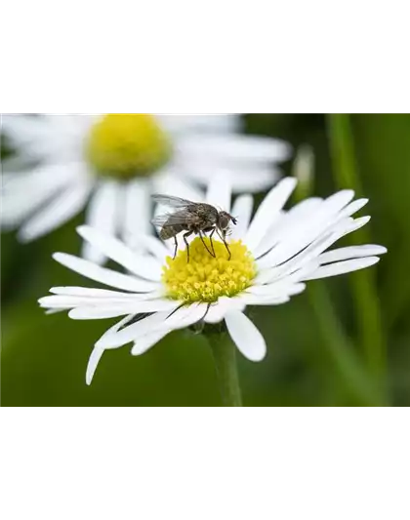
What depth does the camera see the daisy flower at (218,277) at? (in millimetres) Approx. 112 mm
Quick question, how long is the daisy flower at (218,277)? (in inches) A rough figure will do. Approx. 1 in
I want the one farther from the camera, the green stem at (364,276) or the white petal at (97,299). The green stem
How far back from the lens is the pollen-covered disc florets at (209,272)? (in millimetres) Approx. 113 mm
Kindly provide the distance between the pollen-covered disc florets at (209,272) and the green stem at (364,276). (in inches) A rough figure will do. Approx. 1 in
